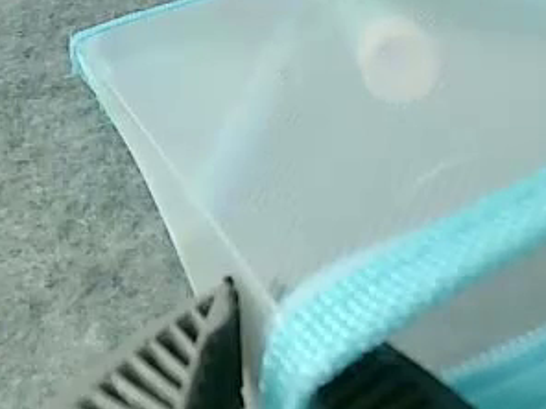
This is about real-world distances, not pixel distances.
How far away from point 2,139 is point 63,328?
8.5cm

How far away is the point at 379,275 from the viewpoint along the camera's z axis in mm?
109

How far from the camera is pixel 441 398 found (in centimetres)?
10.2

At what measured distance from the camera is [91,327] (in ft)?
0.760

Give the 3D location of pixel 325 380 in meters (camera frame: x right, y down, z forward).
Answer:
(0.007, 0.022, 0.107)

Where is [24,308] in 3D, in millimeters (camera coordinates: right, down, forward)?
(-69, 29, 241)

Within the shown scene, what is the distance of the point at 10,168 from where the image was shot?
0.912 ft

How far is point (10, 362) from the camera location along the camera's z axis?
231 mm

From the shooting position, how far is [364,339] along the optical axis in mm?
106

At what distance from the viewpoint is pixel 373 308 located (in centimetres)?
10.6

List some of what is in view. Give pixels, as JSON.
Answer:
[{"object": "pouch", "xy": [296, 159]}]

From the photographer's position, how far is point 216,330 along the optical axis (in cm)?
11.8
